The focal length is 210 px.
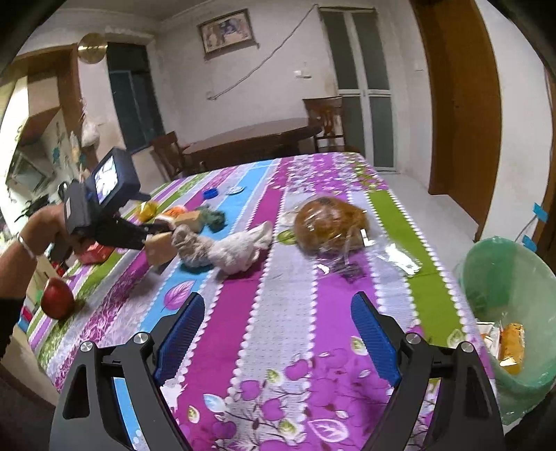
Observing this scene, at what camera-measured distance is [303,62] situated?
5.488 ft

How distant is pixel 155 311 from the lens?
19.8cm

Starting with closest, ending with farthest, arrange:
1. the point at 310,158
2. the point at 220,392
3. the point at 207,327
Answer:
the point at 220,392 < the point at 207,327 < the point at 310,158

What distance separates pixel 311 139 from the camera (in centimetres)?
209.7

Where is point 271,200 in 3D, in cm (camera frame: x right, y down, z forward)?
(-1.0, -6.6, 37.7)

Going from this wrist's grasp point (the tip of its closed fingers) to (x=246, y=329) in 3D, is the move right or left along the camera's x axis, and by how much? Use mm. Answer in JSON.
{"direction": "left", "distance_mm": 26}

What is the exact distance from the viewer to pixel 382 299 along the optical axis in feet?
0.526

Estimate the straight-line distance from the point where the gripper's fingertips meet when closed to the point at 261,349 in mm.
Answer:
55

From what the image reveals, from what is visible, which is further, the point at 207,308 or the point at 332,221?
the point at 332,221

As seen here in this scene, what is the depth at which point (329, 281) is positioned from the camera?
0.629 feet

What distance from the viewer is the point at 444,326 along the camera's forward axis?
11.9 cm

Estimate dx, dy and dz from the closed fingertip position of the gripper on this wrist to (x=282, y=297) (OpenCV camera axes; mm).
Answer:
(4, 18, 59)

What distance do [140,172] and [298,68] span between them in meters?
1.887

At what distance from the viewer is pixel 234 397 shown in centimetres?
11.6

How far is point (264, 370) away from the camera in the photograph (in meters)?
0.132

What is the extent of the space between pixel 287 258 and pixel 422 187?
2.276 m

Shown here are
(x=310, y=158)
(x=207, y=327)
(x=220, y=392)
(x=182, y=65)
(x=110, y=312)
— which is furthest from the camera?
(x=182, y=65)

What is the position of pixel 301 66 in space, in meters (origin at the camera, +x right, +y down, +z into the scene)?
(0.260, -1.781, 1.696)

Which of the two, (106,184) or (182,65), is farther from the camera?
(182,65)

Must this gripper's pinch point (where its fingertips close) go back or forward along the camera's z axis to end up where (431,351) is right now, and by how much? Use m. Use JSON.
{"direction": "back", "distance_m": 0.071}

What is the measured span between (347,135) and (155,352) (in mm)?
2540

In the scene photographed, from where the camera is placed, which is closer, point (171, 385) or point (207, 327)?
point (171, 385)

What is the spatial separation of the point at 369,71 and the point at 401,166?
3.912ft

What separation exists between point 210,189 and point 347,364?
465 mm

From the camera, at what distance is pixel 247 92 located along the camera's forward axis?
191.2 cm

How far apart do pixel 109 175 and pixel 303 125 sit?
4.622 feet

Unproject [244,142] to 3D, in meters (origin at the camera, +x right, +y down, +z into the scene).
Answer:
(-0.197, -0.574, 1.197)
